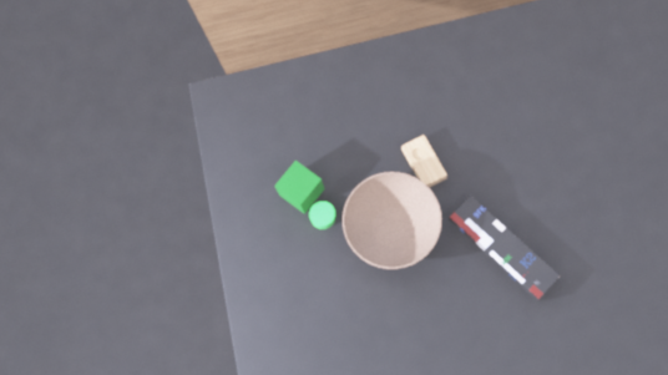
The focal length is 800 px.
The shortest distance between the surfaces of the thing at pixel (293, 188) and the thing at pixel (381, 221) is 4.6 centimeters.
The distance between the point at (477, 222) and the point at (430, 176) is 9.1 centimeters.
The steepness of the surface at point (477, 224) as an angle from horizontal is 0 degrees.
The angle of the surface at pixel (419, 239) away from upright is 53 degrees.
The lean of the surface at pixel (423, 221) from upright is 53 degrees.
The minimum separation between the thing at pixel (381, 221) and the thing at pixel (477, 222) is 2.0 centimeters.
